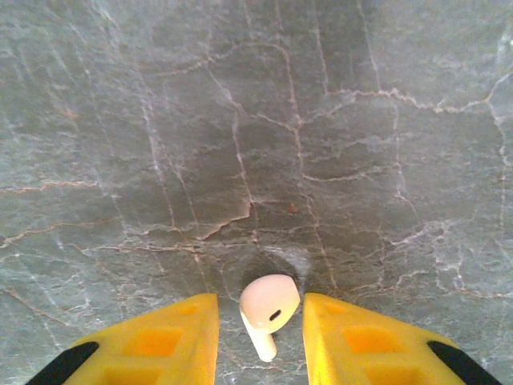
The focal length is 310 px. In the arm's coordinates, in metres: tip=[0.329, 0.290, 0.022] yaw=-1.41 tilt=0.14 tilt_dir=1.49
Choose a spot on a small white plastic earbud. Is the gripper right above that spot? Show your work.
Small white plastic earbud: at (269, 300)
Spot straight below the gripper: (260, 307)
Offset right in the image: about 0.003 m
Offset up in the image: about 0.007 m
Image right, in the arm's axes = (cos(yaw), sin(yaw)) = (cos(-1.41), sin(-1.41)) = (0.160, -0.987)
Image up, in the arm's axes = (-sin(yaw), cos(yaw)) = (0.987, 0.160)
Move = offset right * image right + offset up * image up = 0.003 * (0.160, -0.987) + 0.007 * (0.987, 0.160) = (0.007, -0.002) m
New position = tip + move = (0.329, 0.290) + (0.007, -0.002) = (0.336, 0.288) m
Length of the move = sqrt(0.007^2 + (-0.002)^2) = 0.007 m
Lined up (within 0.02 m)? 0.007 < 0.02, so yes
